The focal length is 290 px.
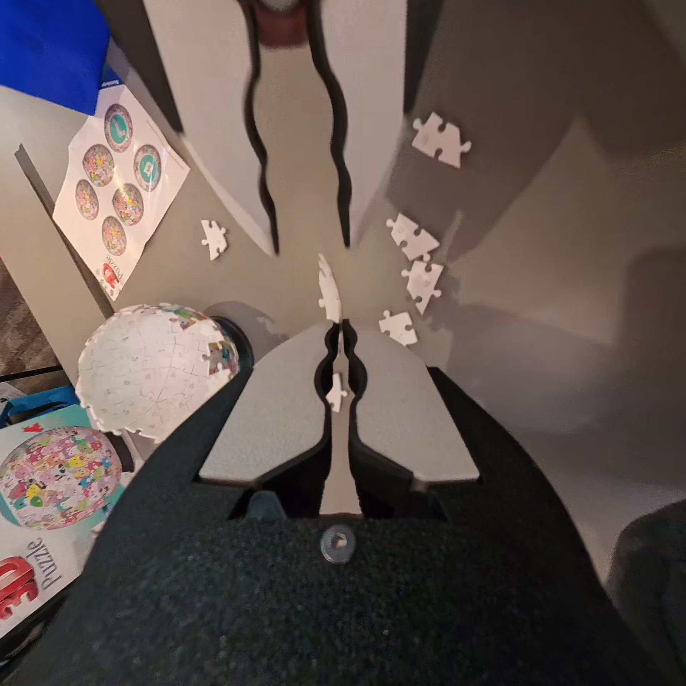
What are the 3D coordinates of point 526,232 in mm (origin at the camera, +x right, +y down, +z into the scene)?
(130, -78, 204)

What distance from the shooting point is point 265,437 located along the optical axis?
72mm

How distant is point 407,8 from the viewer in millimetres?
84

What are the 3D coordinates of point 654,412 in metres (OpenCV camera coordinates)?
(0.215, 0.048, 0.199)

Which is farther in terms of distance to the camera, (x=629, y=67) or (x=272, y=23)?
(x=629, y=67)

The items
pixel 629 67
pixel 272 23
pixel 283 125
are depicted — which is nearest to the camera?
pixel 272 23

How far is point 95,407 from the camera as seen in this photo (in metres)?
0.256

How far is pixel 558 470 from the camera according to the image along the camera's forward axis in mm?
229

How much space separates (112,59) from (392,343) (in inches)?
17.09

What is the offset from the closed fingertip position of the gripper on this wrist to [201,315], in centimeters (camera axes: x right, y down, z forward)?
(-12.8, -1.6, 12.1)

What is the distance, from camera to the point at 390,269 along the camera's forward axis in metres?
0.243

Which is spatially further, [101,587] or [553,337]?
[553,337]

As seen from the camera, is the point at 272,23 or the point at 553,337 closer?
the point at 272,23

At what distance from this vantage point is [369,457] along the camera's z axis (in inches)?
2.68

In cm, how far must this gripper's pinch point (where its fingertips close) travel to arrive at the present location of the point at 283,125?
21.4

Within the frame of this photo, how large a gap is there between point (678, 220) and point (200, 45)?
0.262m

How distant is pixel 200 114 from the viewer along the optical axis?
0.309ft

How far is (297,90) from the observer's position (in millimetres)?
239

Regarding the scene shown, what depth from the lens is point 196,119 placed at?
9.5cm

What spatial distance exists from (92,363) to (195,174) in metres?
0.205

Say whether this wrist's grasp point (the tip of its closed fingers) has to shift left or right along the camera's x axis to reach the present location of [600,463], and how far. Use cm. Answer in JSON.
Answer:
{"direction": "right", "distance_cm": 19.6}

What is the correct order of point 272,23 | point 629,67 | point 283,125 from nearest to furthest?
point 272,23 → point 629,67 → point 283,125

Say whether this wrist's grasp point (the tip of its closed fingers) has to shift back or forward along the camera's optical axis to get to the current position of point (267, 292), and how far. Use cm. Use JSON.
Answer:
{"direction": "forward", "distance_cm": 14.9}

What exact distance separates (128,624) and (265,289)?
0.273m

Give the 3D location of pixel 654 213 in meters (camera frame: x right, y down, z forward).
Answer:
(0.193, -0.080, 0.178)

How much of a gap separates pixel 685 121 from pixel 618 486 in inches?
9.47

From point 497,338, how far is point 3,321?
9.029ft
